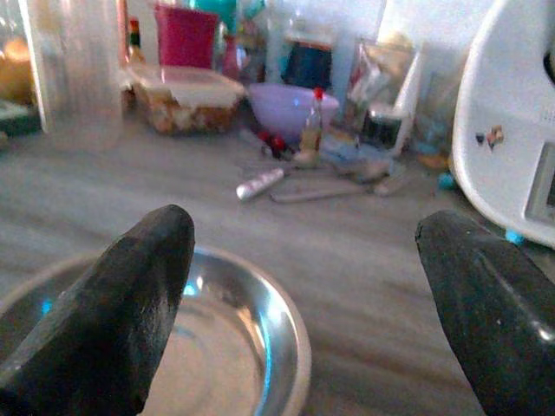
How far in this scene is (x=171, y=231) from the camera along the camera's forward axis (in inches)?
3.23

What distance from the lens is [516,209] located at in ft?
1.043

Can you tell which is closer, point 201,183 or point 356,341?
point 356,341

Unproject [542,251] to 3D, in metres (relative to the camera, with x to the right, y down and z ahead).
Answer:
(0.243, 0.044, 0.317)

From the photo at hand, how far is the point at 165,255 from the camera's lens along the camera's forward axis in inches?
3.01

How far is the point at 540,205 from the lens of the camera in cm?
31.3

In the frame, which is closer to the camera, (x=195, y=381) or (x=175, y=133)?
(x=195, y=381)

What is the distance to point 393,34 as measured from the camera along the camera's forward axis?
1.827 feet

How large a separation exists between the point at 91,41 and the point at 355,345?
353mm

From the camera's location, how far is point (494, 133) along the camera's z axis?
0.344m

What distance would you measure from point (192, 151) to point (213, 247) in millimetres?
200

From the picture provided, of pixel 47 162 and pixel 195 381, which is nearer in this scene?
pixel 195 381

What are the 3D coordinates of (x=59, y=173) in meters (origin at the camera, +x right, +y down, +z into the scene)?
(-0.201, -0.028, 0.324)

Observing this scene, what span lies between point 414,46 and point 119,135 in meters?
0.475

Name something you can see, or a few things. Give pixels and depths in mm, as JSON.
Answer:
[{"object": "steel bowl", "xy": [221, 347], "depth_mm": 181}]

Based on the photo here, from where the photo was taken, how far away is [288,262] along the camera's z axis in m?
0.258

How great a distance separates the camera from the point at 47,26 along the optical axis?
318 mm

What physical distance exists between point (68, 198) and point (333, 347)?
240mm
